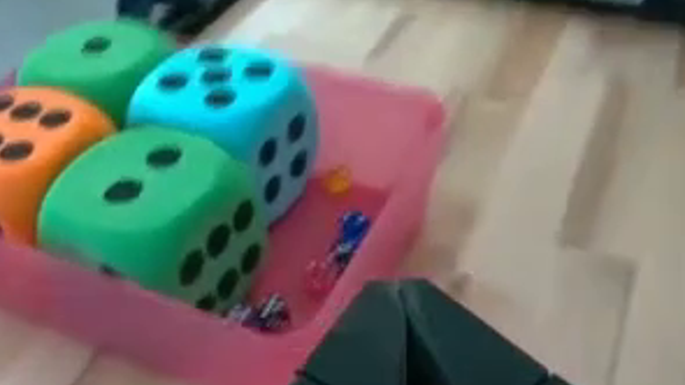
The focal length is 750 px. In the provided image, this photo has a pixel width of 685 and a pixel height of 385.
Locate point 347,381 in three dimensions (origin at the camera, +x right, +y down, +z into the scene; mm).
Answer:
(0, 18, 74)

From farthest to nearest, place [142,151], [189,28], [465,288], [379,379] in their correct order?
[189,28]
[465,288]
[142,151]
[379,379]

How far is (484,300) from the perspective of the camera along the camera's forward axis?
38.4cm

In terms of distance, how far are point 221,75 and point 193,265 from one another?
12.5cm

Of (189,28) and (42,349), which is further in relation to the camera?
(189,28)

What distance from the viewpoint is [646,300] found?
1.250 feet

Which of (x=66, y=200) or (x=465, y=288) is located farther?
(x=465, y=288)

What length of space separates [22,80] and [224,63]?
0.377 feet

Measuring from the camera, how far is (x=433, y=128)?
39.8 centimetres

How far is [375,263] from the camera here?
0.353m

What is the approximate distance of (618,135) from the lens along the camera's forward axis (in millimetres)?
487

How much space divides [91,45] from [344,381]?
1.322ft

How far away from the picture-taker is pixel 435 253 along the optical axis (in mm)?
410

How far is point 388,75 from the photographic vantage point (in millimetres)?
551

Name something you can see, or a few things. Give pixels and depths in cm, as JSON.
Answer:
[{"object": "orange-red die", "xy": [12, 154], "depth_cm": 35.1}, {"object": "teal die", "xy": [235, 110], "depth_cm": 37.6}]

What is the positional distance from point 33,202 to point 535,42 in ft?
1.291

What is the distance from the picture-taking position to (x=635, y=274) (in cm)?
39.4

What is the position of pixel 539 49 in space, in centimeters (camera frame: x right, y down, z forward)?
(15.0, -10.9, 57.4)
